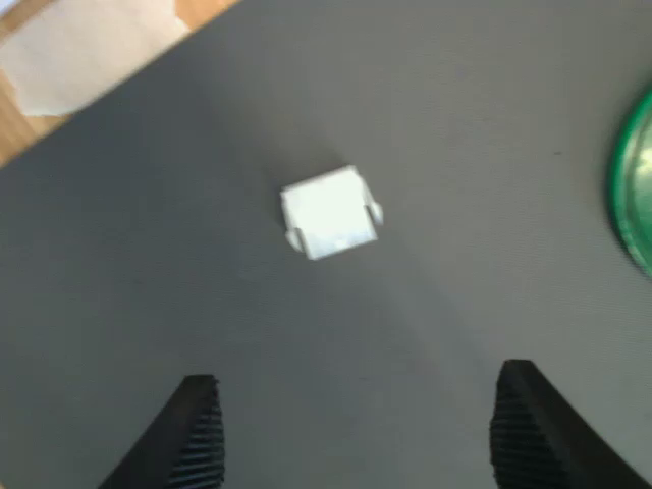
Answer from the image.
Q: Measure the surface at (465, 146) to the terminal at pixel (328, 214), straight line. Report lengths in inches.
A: 2.0 inches.
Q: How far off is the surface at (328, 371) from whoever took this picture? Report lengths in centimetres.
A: 22.2 centimetres.
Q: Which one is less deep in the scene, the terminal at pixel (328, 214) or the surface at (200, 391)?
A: The surface at (200, 391).
